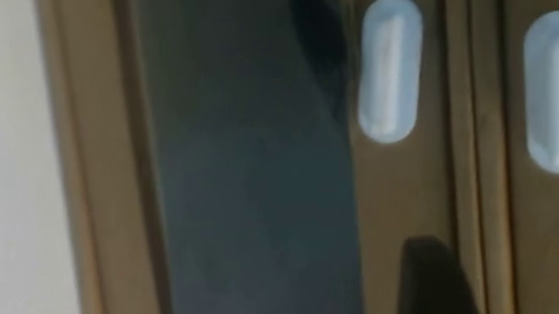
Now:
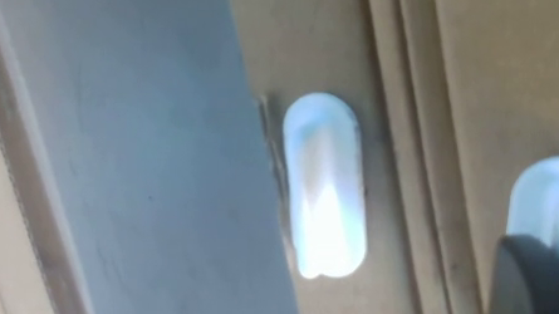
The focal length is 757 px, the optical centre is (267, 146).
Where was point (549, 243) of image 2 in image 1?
moved
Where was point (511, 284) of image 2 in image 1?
on the gripper
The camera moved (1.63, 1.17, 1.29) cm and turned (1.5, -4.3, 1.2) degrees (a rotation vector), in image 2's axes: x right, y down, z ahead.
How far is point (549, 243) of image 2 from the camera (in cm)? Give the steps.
Same point in image 1: it moved, so can't triangulate
Estimated depth ≈ 11.4 cm
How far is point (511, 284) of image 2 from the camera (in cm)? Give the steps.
Same point in image 1: it moves with the camera, so can't triangulate
Estimated depth ≈ 10.0 cm
